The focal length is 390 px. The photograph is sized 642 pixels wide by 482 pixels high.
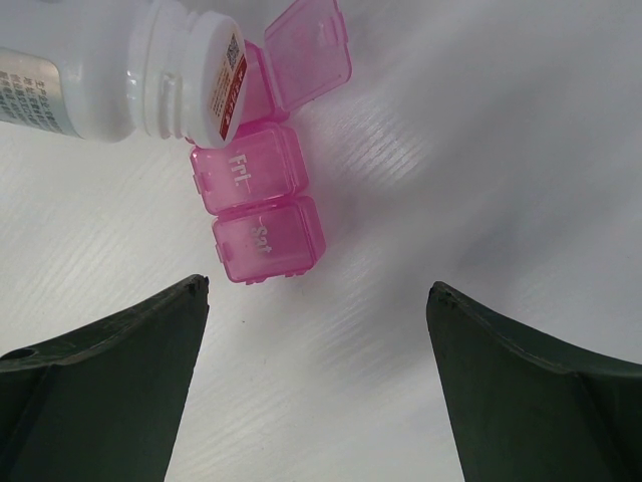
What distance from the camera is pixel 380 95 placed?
14.8cm

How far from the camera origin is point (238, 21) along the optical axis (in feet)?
0.506

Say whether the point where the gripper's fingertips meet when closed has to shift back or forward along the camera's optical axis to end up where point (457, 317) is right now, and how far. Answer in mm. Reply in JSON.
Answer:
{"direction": "back", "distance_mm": 35}

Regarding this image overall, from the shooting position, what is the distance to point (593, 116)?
5.20 inches

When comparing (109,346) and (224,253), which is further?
(224,253)

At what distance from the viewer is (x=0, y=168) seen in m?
0.202

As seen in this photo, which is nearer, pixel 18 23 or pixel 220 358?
pixel 18 23

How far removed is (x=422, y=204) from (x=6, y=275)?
9.08 inches

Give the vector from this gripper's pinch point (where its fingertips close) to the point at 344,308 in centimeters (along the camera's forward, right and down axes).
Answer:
(2.3, 1.2, 1.2)

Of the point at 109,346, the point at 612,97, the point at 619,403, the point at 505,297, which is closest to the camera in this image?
the point at 619,403

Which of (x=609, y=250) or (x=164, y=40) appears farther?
(x=609, y=250)

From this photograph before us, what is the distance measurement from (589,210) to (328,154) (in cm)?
9.8

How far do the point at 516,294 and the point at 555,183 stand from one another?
44 millimetres

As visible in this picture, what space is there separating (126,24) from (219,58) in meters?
0.023

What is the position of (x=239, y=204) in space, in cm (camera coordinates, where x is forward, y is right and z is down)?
(14.9, -3.2, -1.4)

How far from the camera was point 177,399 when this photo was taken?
121 millimetres

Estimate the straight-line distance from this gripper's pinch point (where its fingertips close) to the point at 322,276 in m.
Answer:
0.023

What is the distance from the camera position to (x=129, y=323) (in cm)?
9.6

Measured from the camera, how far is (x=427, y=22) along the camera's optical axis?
13.8 cm

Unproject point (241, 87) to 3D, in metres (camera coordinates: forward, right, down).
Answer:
(0.125, -0.026, -0.049)

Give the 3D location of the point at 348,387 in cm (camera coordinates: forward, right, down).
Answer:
(18.2, 1.2, 6.8)

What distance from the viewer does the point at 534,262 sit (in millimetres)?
148

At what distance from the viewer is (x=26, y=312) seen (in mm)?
223

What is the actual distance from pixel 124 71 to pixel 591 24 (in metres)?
0.143

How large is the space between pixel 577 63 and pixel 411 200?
0.070 meters

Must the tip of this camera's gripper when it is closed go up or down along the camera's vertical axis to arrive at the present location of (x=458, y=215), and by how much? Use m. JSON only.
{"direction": "up", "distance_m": 0.028}

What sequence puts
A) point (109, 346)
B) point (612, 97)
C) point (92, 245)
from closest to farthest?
point (109, 346), point (612, 97), point (92, 245)
